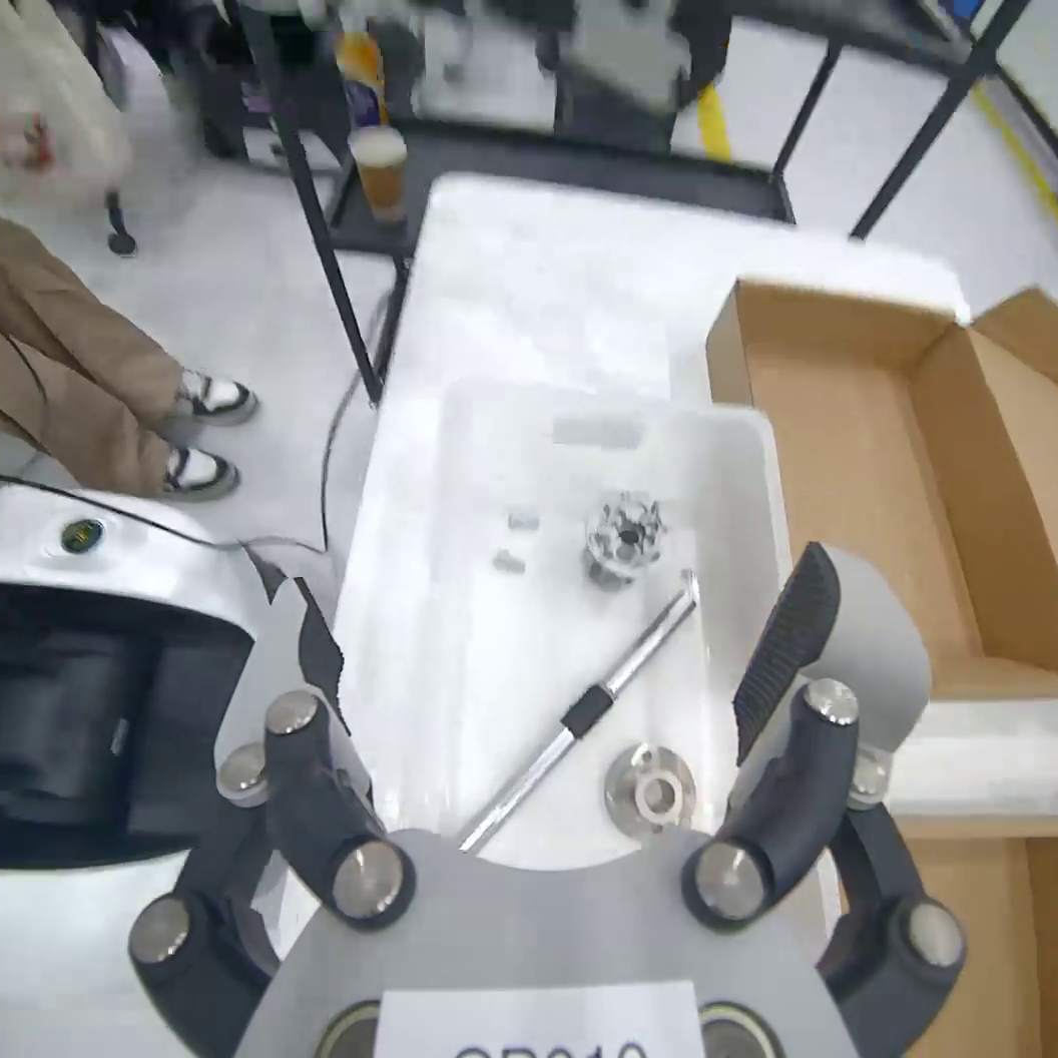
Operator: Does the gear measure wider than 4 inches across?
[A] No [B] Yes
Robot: [A]
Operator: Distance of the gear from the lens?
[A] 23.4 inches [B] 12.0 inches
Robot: [B]
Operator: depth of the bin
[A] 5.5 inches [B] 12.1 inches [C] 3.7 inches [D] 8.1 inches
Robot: [B]
